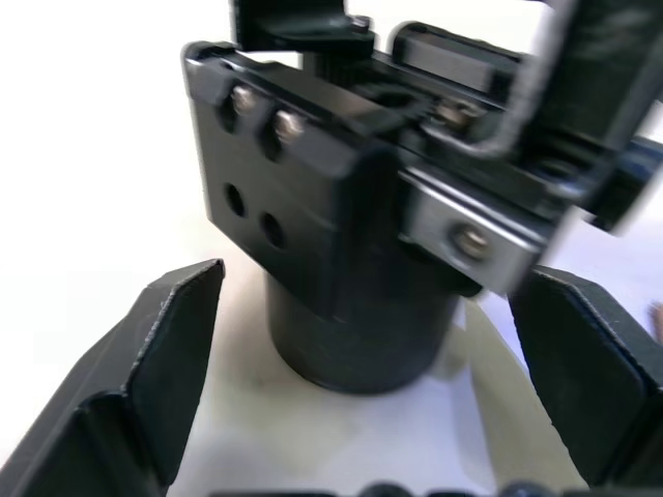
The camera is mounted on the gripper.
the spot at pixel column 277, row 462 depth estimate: 3 inches
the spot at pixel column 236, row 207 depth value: 3 inches
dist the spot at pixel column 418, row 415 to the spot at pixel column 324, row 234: 2 inches
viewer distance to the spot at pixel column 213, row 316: 3 inches
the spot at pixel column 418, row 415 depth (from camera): 4 inches
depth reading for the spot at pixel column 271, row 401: 4 inches
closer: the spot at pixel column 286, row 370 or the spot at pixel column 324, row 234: the spot at pixel column 324, row 234
